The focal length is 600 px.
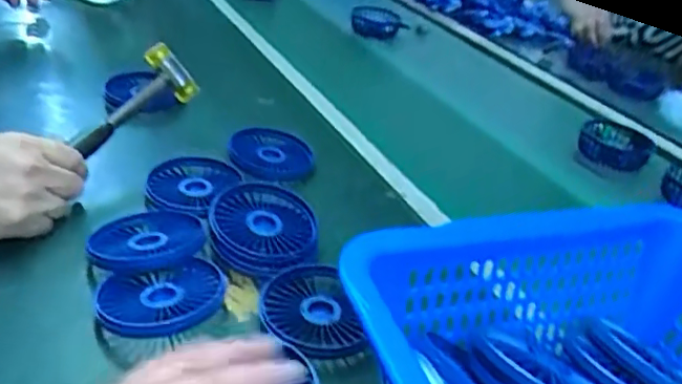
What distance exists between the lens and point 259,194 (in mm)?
525

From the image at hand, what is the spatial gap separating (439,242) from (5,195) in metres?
0.304

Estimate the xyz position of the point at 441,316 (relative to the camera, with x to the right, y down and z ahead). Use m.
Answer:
(0.064, 0.080, 0.386)

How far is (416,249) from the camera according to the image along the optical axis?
357 mm

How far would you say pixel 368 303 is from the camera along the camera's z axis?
308 millimetres

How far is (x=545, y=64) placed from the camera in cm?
111.3

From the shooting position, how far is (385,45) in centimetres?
123.9

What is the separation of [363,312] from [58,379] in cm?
20.0

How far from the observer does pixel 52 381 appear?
36.7cm

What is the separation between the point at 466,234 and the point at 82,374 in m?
0.254

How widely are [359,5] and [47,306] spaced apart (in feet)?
2.790

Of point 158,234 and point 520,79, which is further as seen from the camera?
point 520,79

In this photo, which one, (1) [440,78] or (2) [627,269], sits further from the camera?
(1) [440,78]

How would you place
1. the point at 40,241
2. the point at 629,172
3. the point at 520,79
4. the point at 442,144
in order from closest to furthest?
the point at 40,241 < the point at 629,172 < the point at 520,79 < the point at 442,144

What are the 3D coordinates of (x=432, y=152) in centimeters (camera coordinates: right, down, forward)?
(24.4, -10.5, 160.2)

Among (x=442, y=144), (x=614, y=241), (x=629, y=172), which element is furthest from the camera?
(x=442, y=144)

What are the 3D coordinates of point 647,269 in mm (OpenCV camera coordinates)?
(225, 56, 440)

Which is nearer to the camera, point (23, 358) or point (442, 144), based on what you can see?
point (23, 358)

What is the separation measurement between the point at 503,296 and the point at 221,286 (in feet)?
0.647

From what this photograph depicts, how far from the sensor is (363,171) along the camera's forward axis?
0.605 meters

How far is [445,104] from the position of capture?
4.777 feet

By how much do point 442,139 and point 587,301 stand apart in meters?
1.159

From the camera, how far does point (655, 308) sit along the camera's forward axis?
451 millimetres
